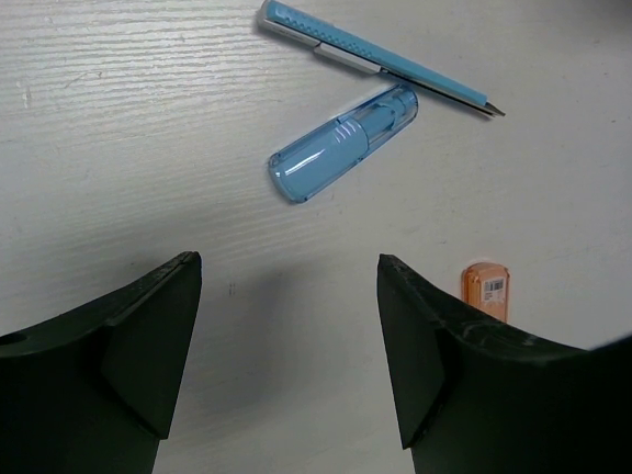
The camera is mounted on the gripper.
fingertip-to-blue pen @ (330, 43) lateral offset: Right: 2 centimetres
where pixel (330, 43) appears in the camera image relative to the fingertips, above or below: Above
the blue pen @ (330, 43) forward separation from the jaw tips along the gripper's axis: 11 centimetres
